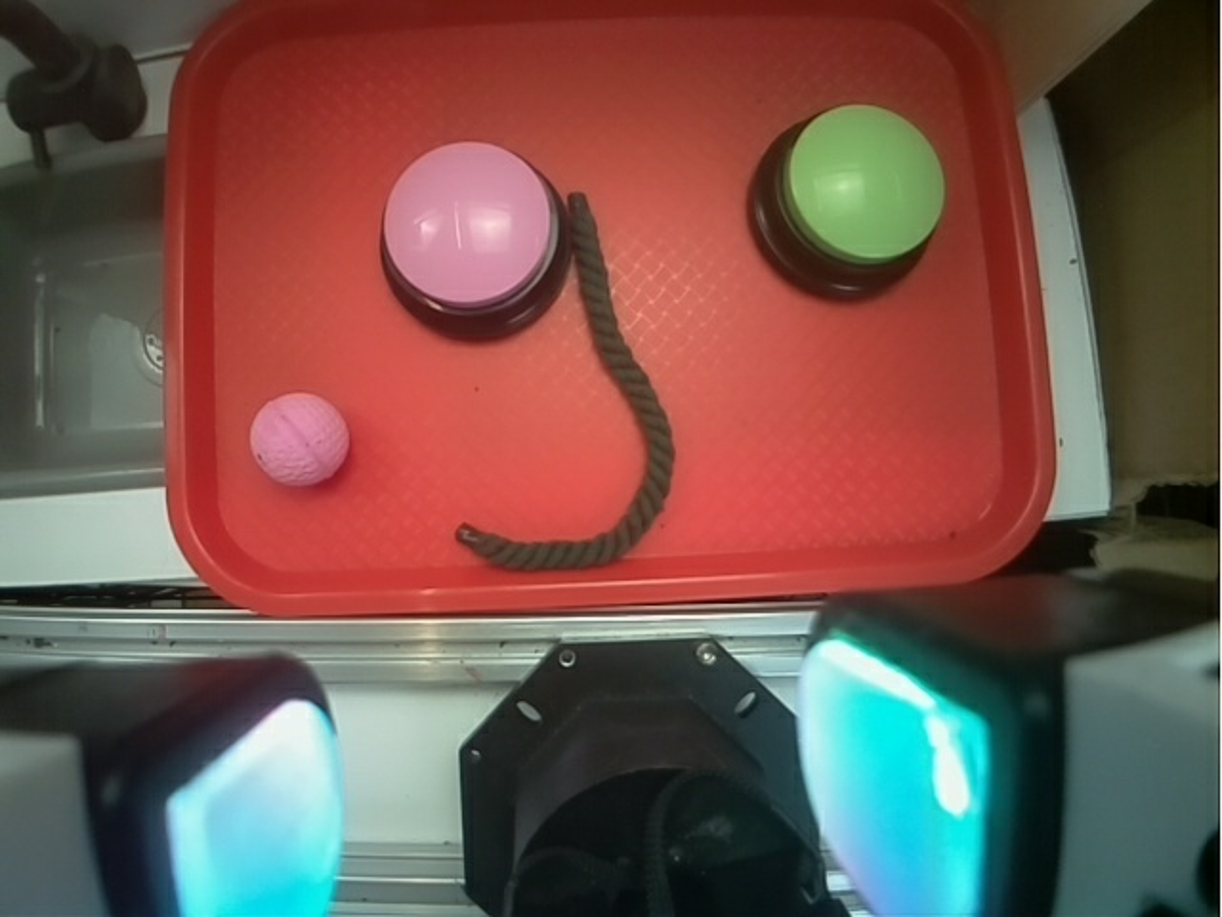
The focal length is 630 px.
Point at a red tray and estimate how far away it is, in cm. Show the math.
Pixel: (860, 438)
Endpoints: (167, 308), (1039, 308)
Apparent span = 1039 - 167 = 872 px
Actual span ~ 41.9 cm
Distance = focal length * actual span / apparent span = 630 * 41.9 / 872 = 30.3 cm
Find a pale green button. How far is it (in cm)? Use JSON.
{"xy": [860, 191], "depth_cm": 27.6}
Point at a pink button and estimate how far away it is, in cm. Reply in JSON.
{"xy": [474, 230], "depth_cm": 27.1}
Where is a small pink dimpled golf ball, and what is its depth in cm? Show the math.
Pixel: (298, 438)
Endpoints: (251, 441), (350, 441)
Apparent span = 350 - 251 = 99 px
Actual span ~ 4.2 cm
Distance = focal length * actual span / apparent span = 630 * 4.2 / 99 = 26.7 cm
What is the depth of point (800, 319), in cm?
30.3
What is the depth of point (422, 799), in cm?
29.3
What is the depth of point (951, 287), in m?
0.31
